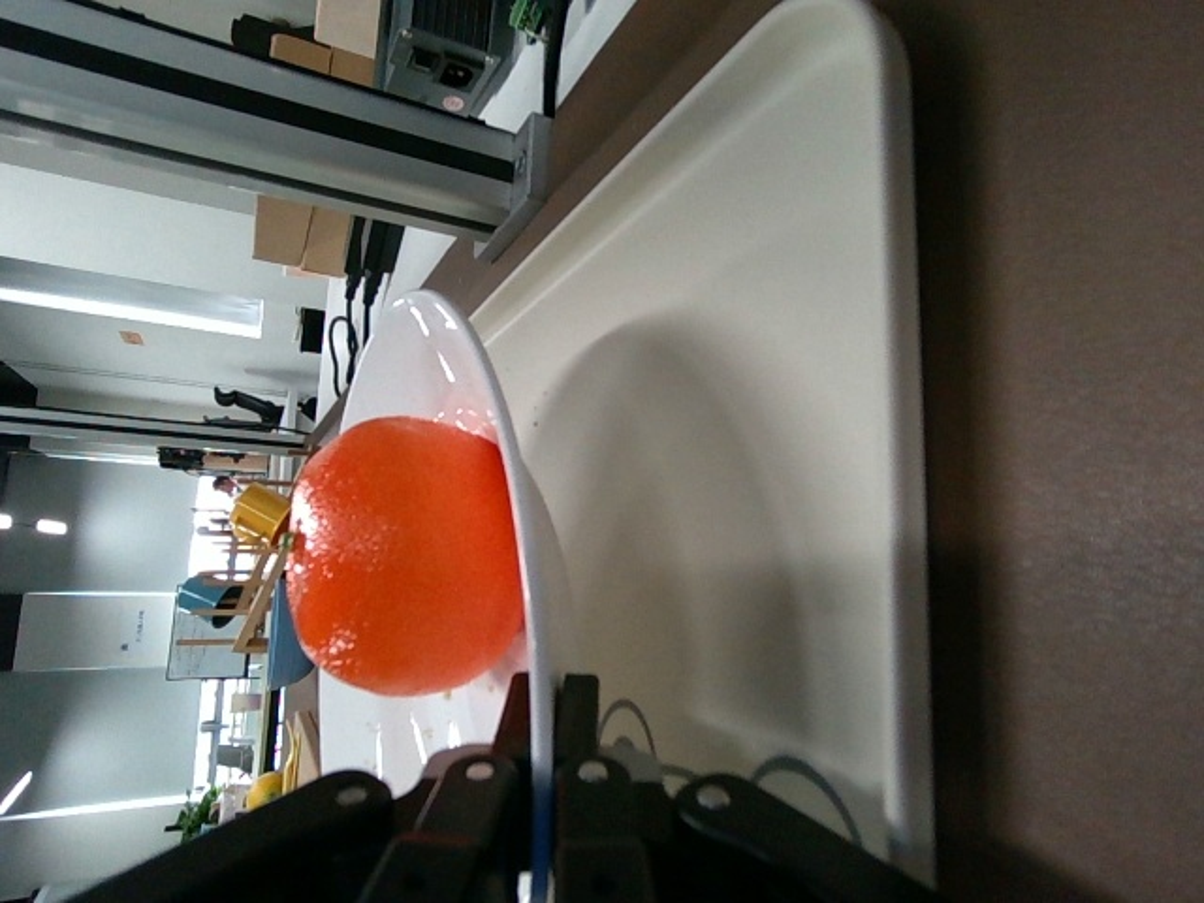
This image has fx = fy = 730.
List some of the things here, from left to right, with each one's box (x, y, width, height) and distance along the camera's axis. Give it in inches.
1. orange fruit: [286, 418, 237, 278]; 6.3 in
2. gray power supply: [378, 0, 143, 117]; 15.7 in
3. white plastic tray: [472, 0, 461, 877]; 7.1 in

